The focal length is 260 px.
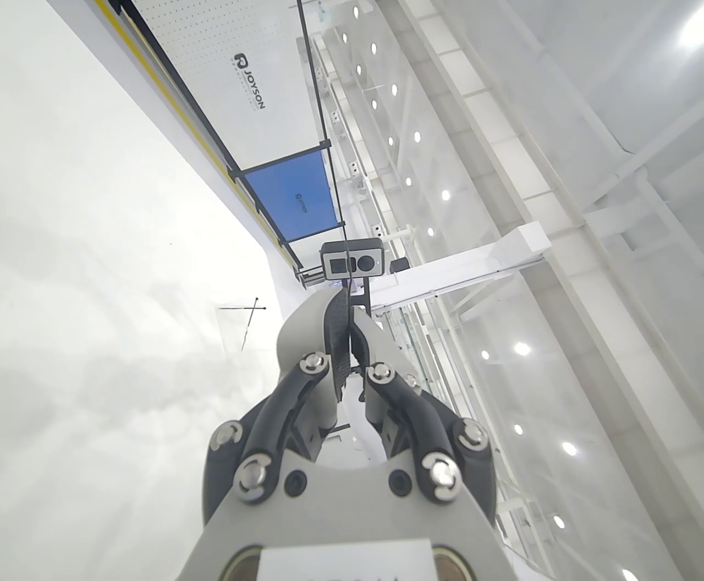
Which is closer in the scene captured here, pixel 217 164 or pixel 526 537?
pixel 217 164

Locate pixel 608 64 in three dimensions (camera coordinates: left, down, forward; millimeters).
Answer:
(-2702, -2566, 2442)

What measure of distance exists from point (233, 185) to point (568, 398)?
488.8cm

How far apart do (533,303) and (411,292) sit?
5.732 ft

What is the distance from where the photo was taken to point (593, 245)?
294.6cm

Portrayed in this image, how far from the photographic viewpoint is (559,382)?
3.41 m

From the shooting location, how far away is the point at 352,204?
221.70 inches

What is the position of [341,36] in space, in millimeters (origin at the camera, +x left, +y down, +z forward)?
(197, -5836, 5237)

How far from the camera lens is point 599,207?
9.468 feet

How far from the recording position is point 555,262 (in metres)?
2.98

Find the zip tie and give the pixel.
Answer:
[349,283]

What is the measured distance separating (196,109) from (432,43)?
447.3 centimetres

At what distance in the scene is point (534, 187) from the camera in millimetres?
3321

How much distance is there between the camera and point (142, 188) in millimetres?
321

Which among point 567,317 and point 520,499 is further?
point 520,499

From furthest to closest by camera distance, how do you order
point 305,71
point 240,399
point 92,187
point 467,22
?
point 467,22, point 305,71, point 240,399, point 92,187

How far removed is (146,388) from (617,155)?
4242 millimetres

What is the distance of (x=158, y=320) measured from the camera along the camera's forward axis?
0.924 feet
